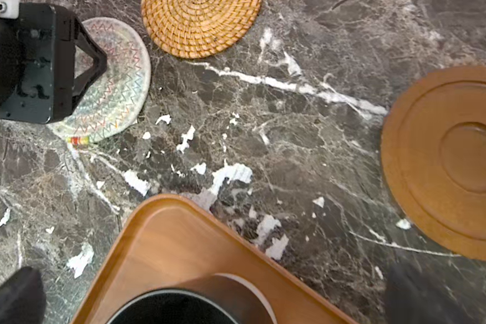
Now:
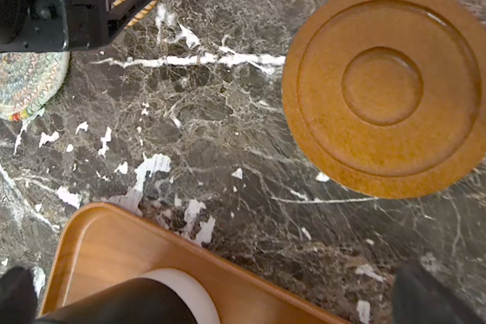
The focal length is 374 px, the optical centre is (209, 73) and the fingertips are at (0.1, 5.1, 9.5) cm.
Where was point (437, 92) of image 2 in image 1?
out of view
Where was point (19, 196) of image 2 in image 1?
[80, 169]
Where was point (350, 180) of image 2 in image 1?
[436, 232]
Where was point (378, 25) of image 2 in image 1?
[480, 104]
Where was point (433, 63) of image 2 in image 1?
out of view
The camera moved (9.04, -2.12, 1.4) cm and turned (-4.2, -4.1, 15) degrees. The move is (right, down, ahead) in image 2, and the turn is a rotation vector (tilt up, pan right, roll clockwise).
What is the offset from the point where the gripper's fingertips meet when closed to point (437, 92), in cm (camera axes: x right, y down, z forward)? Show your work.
Same point in image 1: out of view, so can't triangulate
Depth ≈ 19.3 cm
Right of the camera = (x − centre x) × depth / focal length = (437 − 209) × 19.3 / 374 = 11.8 cm
Down from the camera = (y − centre y) × depth / focal length = (92 − 73) × 19.3 / 374 = 1.0 cm
Offset = (right, down, depth) − fingertips = (11.8, 1.0, 19.3) − (0.1, 5.1, 9.5) = (11.7, -4.1, 9.8) cm
Is that point where the fingertips would close? no
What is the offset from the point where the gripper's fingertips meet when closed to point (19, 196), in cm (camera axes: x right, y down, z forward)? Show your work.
Same point in image 1: (80, 169)
Lens distortion: small
With the camera's turn undone = (80, 169) rotated by (4.2, 4.1, -15) degrees = (135, 164)
Disparity in x = 135 − 19 = 116 px
Pixels from centre = 135 − 209 = -74 px
Depth = (focal length × move right − pixels from centre × move ahead) / disparity = (374 × 9.04 − (-74) × 1.4) / 116 = (3380.96 − (-103.6)) / 116 = 3484.56 / 116 = 30.0 cm
Right of the camera ≈ -15.3 cm
Down from the camera ≈ 9.2 cm
Offset = (right, down, depth) − fingertips = (-15.3, 9.2, 30.0) − (0.1, 5.1, 9.5) = (-15.4, 4.1, 20.5) cm
Is that point where the fingertips would close? no
